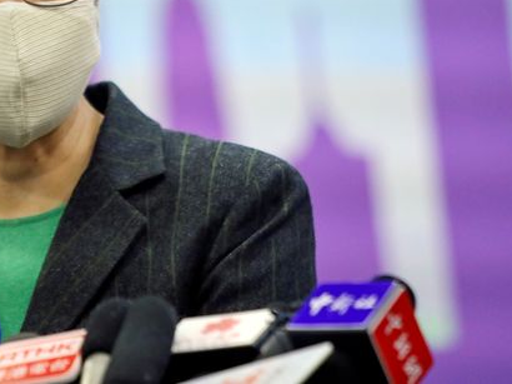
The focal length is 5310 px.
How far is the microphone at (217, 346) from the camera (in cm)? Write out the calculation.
Opposite edges: (171, 356), (283, 322)
Actual size across the line of sight ≈ 7.3 cm
Size in the image = √((283 − 171)² + (356 − 322)²) = 117 px
Distance from the camera = focal length × actual size ÷ size in the image = 5310 × 7.3 ÷ 117 = 331.3 cm
